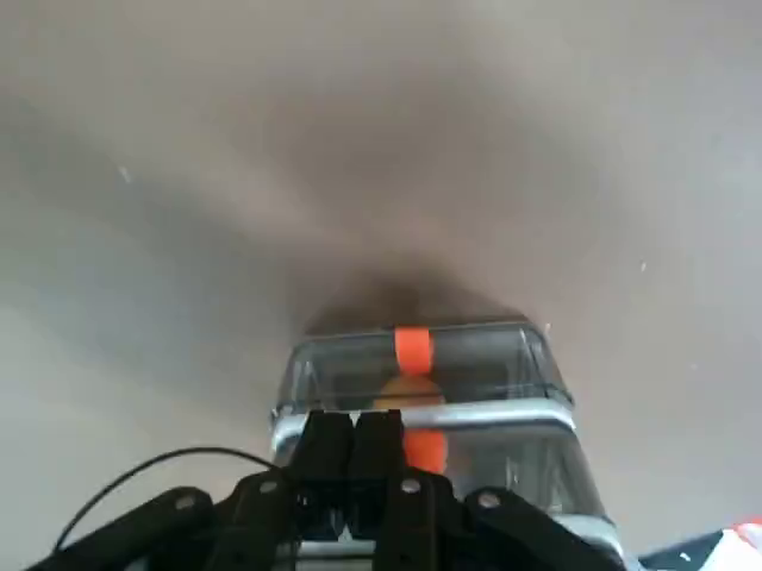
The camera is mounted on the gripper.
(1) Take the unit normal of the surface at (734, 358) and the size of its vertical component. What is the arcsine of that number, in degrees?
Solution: 90
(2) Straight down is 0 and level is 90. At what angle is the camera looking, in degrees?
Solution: 37
